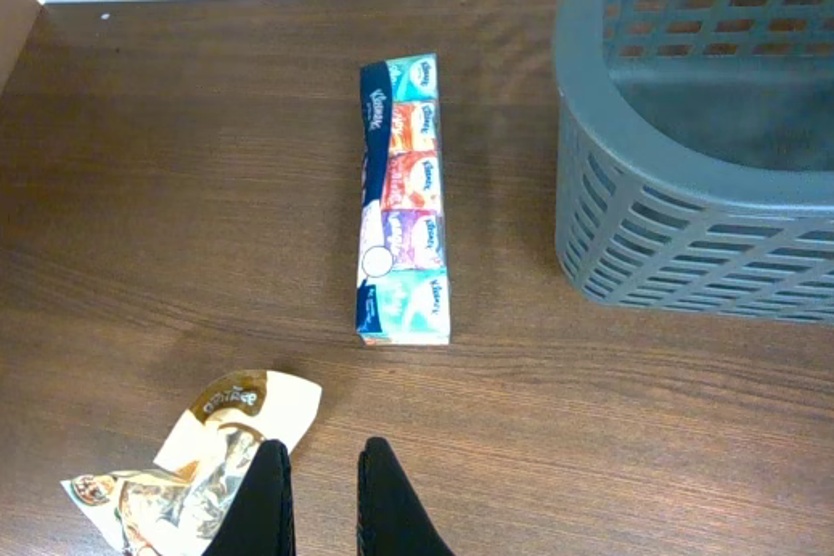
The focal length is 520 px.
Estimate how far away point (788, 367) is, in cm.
40.0
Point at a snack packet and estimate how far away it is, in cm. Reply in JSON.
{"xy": [155, 508], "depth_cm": 40.8}
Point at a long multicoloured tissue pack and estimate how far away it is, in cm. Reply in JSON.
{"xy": [402, 259], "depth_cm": 42.5}
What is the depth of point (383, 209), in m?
0.443
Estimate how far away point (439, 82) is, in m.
0.546
